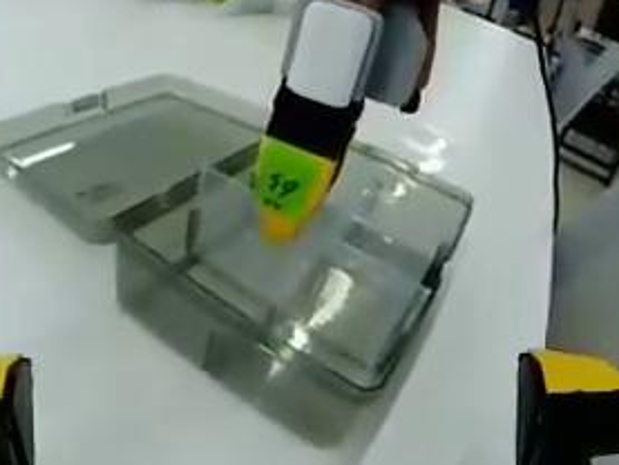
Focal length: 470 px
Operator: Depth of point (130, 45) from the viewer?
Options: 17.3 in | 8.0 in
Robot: 17.3 in
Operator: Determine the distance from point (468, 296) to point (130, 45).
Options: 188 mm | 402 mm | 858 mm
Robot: 402 mm
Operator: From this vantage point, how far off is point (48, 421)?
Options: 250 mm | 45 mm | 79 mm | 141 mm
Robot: 141 mm
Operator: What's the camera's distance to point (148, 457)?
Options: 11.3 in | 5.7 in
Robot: 5.7 in
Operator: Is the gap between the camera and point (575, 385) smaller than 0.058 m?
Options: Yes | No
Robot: No
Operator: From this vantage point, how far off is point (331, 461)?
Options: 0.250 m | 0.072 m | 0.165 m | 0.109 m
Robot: 0.165 m
